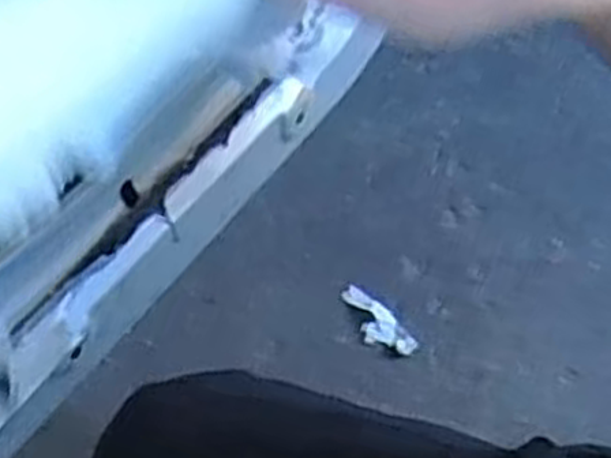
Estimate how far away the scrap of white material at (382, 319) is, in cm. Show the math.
Edges: (346, 286), (405, 358)
Real size ≈ 10.4 cm
Size in pixels = √((405 − 346)² + (358 − 286)²) = 93 px
Focal length ≈ 1000 px
Depth = focal length × real size / size in pixels = 1000 × 10.4 / 93 = 111.8 cm
